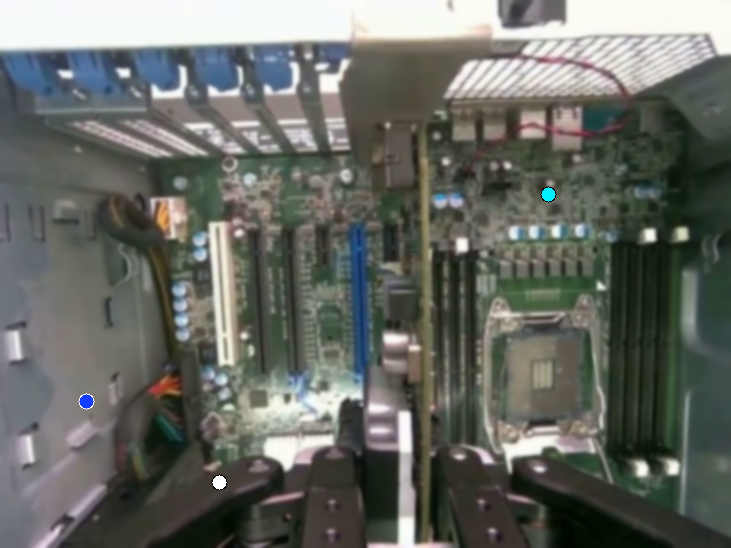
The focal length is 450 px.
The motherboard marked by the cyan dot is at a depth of 27.7 centimetres.
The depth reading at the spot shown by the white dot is 9.5 centimetres.
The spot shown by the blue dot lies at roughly 19.7 centimetres from the camera.
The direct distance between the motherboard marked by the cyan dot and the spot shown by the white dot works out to 25.2 centimetres.
